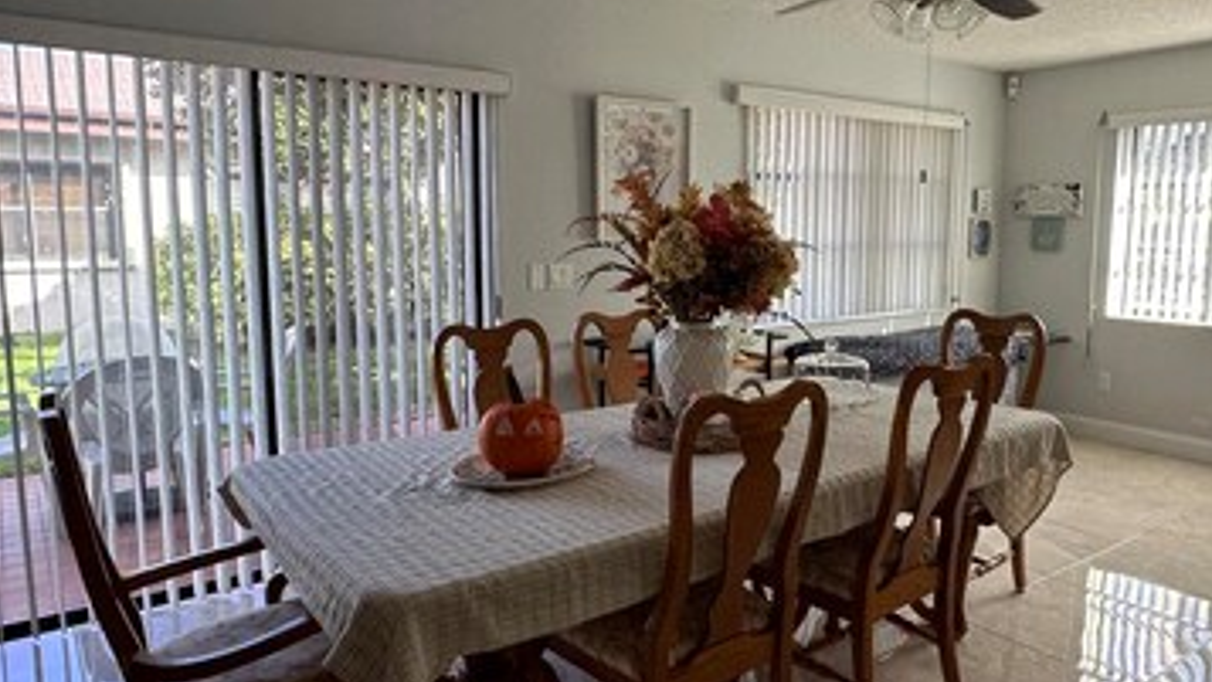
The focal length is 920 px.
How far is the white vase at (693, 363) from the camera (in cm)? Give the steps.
Edge pixels: (675, 322), (675, 416)
True size ≈ 26.2 cm
Apparent size = 416 − 322 = 94 px
Distance = focal length × true size ÷ apparent size = 920 × 26.2 ÷ 94 = 256.4 cm
